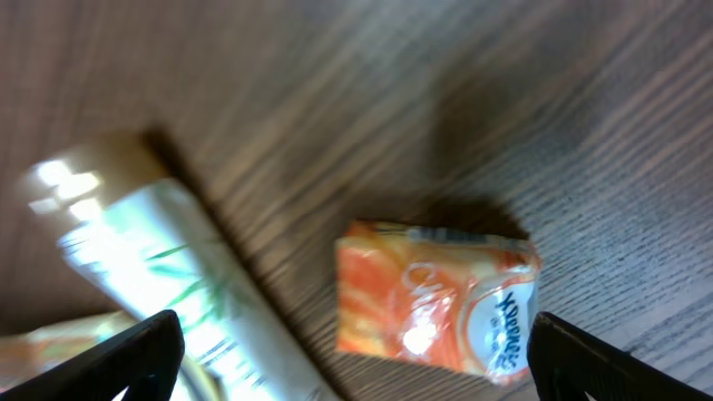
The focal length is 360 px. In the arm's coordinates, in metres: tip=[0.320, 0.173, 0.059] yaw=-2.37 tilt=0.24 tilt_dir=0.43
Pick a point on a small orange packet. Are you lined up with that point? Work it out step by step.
Small orange packet: pixel (435, 301)
Going straight down, the gripper lands at: (379, 255)
Gap right in the image ≈ 0.021 m
Gap up in the image ≈ -0.015 m
Image right, in the arm's axes = (cos(yaw), sin(yaw)) = (cos(-2.37), sin(-2.37)) = (-0.717, -0.697)
Image up, in the arm's axes = (-sin(yaw), cos(yaw)) = (0.697, -0.717)
Move = gap right × image right + gap up × image up = 0.021 × (-0.717, -0.697) + (-0.015) × (0.697, -0.717) = (-0.026, -0.004) m
Target = tip + move = (0.320, 0.173) + (-0.026, -0.004) = (0.294, 0.169) m
Distance to move = √((-0.026)² + (-0.004)²) = 0.026 m
Lined up (within 0.02 m)? 0.026 ≥ 0.02, so no
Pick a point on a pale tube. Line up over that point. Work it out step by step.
Pale tube: pixel (189, 279)
Going straight down, the gripper lands at: (379, 255)
Gap right in the image ≈ -0.076 m
Gap up in the image ≈ -0.015 m
Image right, in the arm's axes = (cos(yaw), sin(yaw)) = (cos(-2.37), sin(-2.37)) = (-0.717, -0.697)
Image up, in the arm's axes = (-sin(yaw), cos(yaw)) = (0.697, -0.717)
Move = gap right × image right + gap up × image up = -0.076 × (-0.717, -0.697) + (-0.015) × (0.697, -0.717) = (0.044, 0.064) m
Target = tip + move = (0.320, 0.173) + (0.044, 0.064) = (0.364, 0.237) m
Distance to move = √(0.044² + 0.064²) = 0.078 m
Already lined up (within 0.02 m)? 0.078 ≥ 0.02, so no
